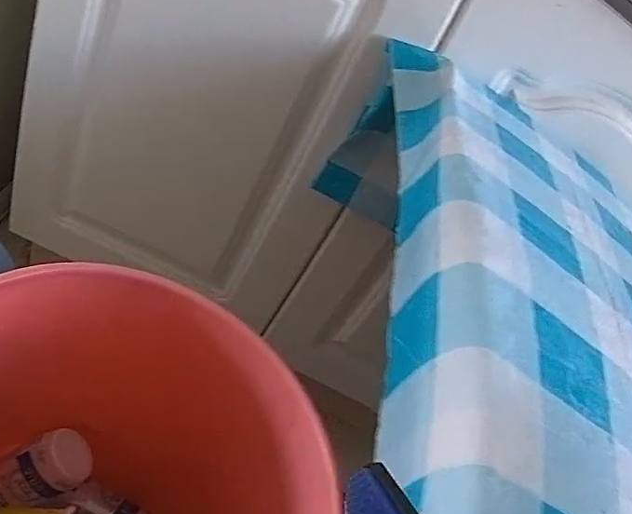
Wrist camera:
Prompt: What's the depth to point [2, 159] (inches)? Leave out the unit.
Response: 31.4

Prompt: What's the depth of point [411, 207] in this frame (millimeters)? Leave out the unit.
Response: 355

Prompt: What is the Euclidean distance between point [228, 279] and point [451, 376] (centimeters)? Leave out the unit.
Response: 54.2

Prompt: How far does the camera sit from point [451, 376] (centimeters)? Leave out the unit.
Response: 22.2

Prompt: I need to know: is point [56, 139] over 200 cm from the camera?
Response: No

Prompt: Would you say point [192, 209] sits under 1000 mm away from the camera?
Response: Yes

